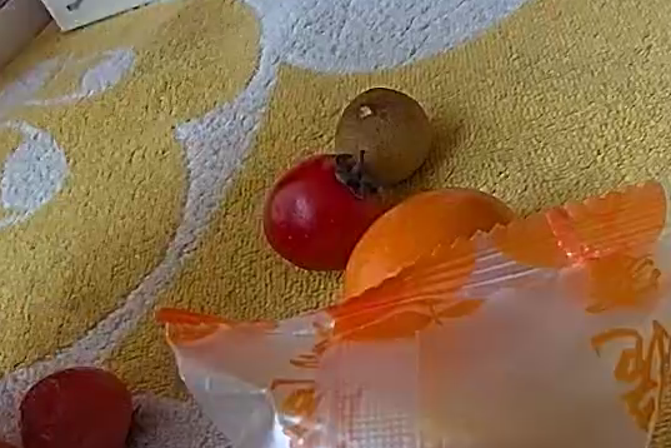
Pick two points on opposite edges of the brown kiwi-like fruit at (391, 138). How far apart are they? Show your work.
Real size ≈ 2.6 cm
Endpoints: (347, 104), (423, 163)
Apparent size = √((423 − 347)² + (163 − 104)²) = 96 px
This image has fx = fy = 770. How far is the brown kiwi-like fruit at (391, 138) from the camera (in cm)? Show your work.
Depth = focal length × real size / apparent size = 770 × 2.6 / 96 = 20.9 cm
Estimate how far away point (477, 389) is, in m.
0.095
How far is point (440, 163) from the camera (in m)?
0.211
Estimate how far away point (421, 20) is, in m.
0.267
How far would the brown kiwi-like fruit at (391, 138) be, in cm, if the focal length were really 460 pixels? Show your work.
Depth = focal length × real size / apparent size = 460 × 2.6 / 96 = 12.5 cm
